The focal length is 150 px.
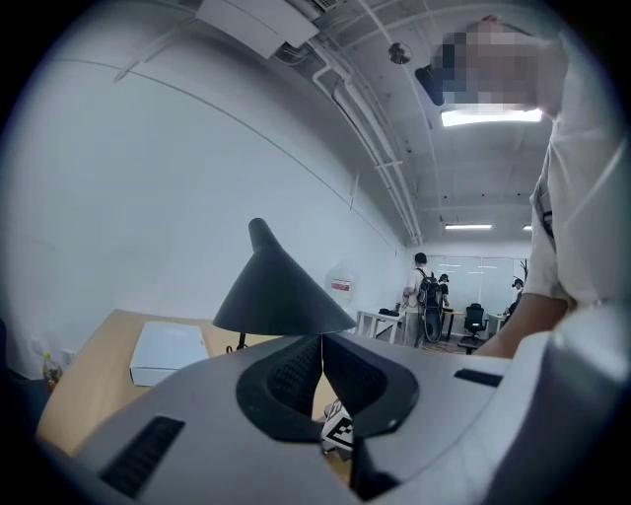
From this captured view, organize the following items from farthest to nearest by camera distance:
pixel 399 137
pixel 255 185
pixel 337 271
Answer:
pixel 399 137 → pixel 337 271 → pixel 255 185

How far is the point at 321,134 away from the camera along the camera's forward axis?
1.516m

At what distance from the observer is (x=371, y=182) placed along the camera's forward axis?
255.8 cm

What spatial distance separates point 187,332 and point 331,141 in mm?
2267

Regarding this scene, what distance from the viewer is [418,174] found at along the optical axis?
287.8 cm

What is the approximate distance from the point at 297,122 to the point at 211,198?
47.17 inches

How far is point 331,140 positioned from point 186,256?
2.007 metres

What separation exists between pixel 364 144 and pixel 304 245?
145.5cm

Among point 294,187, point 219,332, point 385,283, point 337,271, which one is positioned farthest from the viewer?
point 385,283

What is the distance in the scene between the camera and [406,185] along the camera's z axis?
82.19 inches

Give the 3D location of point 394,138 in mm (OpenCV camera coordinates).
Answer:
(1105, -1645, 1668)

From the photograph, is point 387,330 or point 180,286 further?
point 387,330

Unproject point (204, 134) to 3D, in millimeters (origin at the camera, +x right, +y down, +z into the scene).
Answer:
(-733, -778, 675)

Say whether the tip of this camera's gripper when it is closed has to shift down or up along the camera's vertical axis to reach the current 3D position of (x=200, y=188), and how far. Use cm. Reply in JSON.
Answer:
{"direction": "up", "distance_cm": 44.7}

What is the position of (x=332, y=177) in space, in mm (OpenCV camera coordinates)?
(188, -931, 1682)

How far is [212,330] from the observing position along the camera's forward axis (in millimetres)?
644

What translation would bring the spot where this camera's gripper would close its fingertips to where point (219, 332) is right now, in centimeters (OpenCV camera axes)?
(-52.3, 36.4, 53.9)

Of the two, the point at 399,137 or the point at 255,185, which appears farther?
the point at 399,137

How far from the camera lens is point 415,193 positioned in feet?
9.962

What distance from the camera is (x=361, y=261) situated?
2.257m

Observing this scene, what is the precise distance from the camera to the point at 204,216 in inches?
29.98

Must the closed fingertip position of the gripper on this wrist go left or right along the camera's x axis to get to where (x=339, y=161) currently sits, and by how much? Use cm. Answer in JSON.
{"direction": "right", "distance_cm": 29.2}

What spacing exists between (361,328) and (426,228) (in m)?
4.387

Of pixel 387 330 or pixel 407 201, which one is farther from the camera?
pixel 387 330

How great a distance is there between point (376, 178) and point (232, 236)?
295.9 cm

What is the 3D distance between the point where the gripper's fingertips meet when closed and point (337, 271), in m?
1.489

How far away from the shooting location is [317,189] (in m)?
1.493
